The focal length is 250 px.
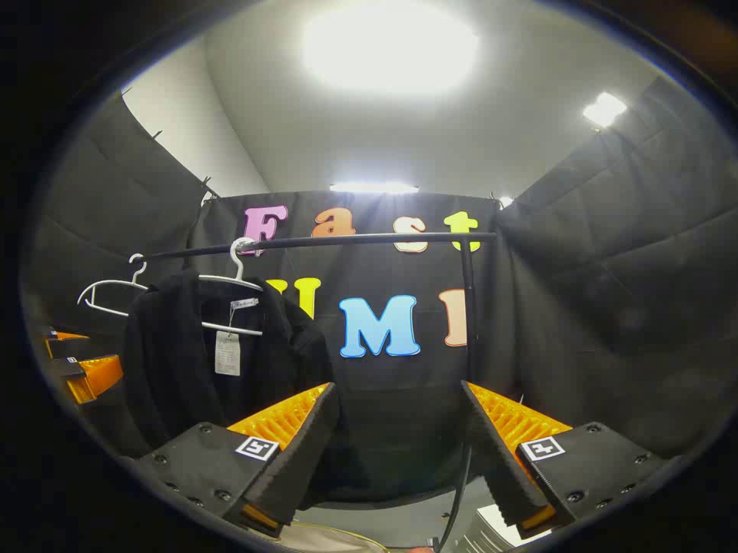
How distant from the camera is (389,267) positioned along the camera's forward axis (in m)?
1.122

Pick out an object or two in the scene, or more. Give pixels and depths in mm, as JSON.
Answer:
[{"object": "black jacket", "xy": [213, 361], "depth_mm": 370}]

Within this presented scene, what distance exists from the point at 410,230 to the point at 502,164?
5.925 feet

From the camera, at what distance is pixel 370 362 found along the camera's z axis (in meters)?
0.983

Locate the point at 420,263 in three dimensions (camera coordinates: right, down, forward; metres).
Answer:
(0.237, -0.068, 1.131)

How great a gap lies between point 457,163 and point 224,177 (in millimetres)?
2308

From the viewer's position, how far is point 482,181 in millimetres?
2402

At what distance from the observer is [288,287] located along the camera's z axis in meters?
1.086

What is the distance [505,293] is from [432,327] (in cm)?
41.9

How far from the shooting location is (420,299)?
1.072 m

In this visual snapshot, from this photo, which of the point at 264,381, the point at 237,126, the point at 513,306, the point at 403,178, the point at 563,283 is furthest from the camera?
the point at 403,178

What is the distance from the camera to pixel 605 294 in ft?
1.705

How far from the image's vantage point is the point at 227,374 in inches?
14.78

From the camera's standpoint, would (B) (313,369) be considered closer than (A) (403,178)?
Yes

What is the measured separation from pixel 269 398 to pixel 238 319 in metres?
0.178

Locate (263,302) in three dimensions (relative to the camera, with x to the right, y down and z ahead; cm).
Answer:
(-20.2, 5.5, 43.8)

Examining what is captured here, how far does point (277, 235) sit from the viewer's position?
46.90 inches
